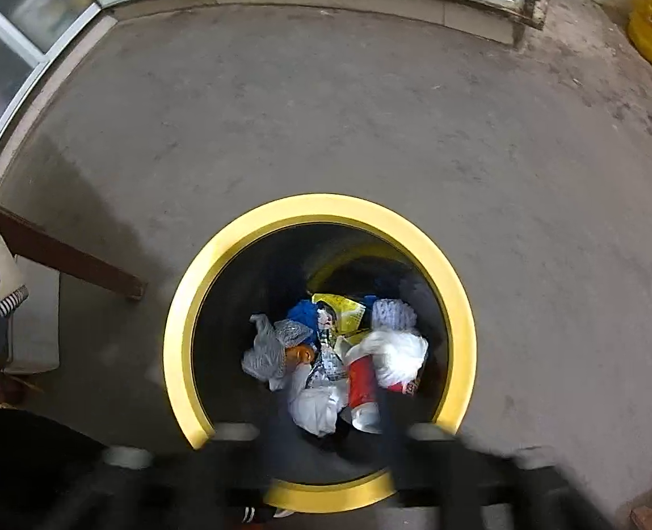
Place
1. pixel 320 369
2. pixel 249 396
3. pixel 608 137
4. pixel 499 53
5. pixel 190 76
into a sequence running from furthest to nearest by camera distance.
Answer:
pixel 190 76
pixel 499 53
pixel 608 137
pixel 320 369
pixel 249 396

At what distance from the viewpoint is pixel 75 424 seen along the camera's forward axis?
591 millimetres

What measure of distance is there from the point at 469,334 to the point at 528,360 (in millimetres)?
308

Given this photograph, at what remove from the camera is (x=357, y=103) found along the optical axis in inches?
25.90

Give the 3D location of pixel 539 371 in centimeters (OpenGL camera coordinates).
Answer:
(33.0, -16.3, -44.7)

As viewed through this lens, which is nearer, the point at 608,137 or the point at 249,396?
the point at 249,396

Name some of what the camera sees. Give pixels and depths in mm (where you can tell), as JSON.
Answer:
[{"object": "white tissue", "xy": [398, 356], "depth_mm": 336}, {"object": "red cup", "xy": [361, 385]}]

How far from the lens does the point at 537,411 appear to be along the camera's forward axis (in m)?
0.431

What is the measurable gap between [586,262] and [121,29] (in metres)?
1.864

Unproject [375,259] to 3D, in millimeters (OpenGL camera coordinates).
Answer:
(53, 6, -372)

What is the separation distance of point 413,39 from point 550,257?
58.4 centimetres

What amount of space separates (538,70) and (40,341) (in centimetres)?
130.6

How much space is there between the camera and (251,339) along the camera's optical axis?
1.345 ft

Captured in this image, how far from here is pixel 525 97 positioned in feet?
1.913

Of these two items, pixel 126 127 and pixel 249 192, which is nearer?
pixel 249 192

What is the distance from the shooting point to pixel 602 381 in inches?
16.25

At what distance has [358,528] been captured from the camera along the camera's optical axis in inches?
17.28

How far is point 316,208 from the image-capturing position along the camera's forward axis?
0.995 ft
